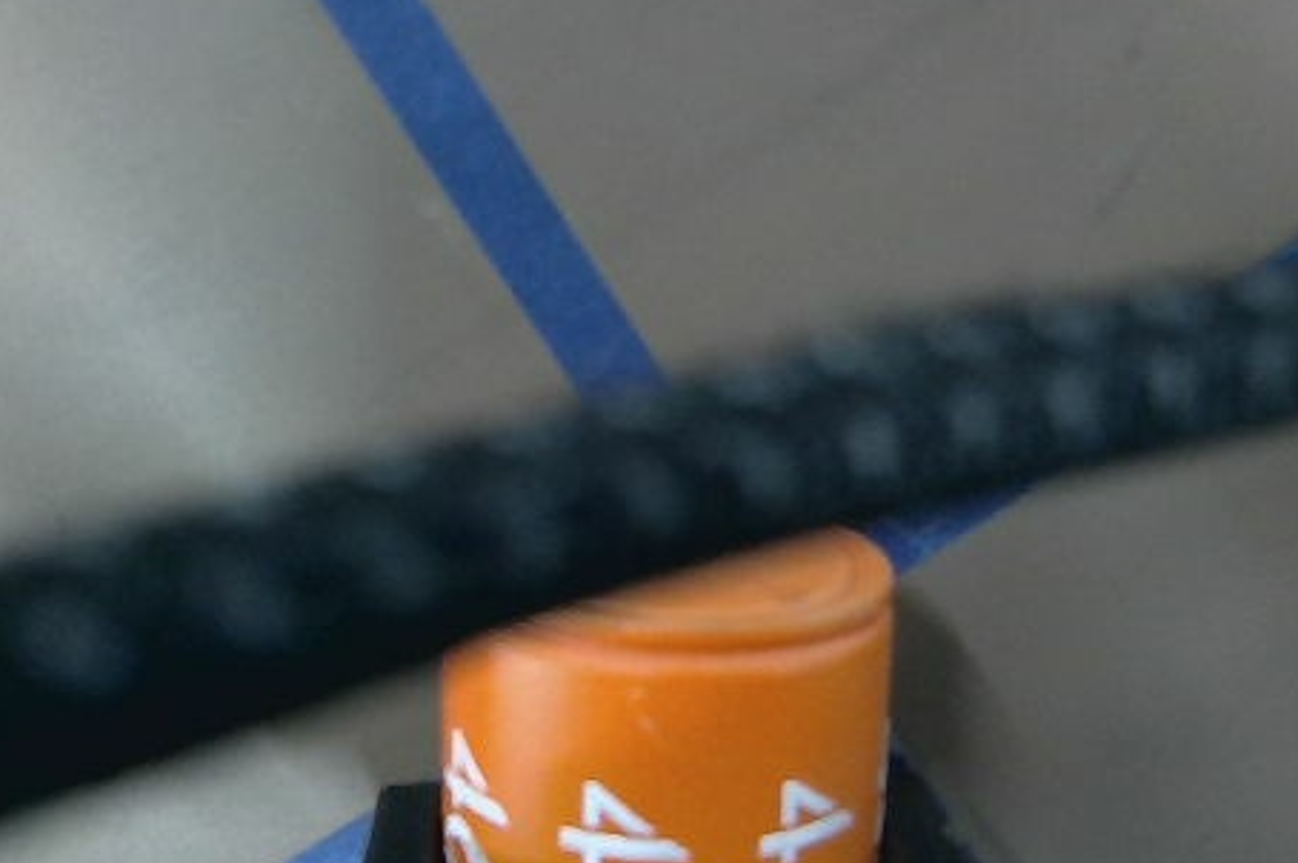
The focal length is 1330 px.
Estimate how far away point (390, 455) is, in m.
0.163
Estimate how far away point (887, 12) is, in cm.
15.7
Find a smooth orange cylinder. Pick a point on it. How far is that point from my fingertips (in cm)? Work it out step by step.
Where the fingertips would meet: pixel (645, 854), depth: about 16.0 cm
Smooth orange cylinder: pixel (664, 747), depth: about 11.5 cm
Forward = object depth - fingertip depth = 11.5 - 16.0 = -4.5 cm
Right of the fingertips: about -0.2 cm
Down from the fingertips: about -2.6 cm
Total distance = sqrt(forward^2 + right^2 + down^2) = sqrt((-4.5)^2 + (-0.2)^2 + (-2.6)^2) = 5.2 cm
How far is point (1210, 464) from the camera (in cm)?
16.6
